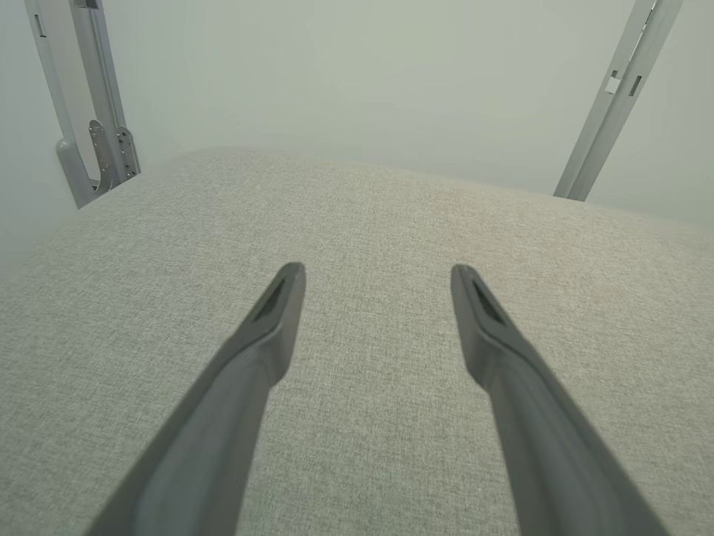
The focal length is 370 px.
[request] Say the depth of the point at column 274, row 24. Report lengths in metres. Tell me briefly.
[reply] Around 0.649 m.
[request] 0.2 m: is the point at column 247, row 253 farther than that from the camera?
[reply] Yes.
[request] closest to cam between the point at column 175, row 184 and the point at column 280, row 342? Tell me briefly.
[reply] The point at column 280, row 342 is closer.
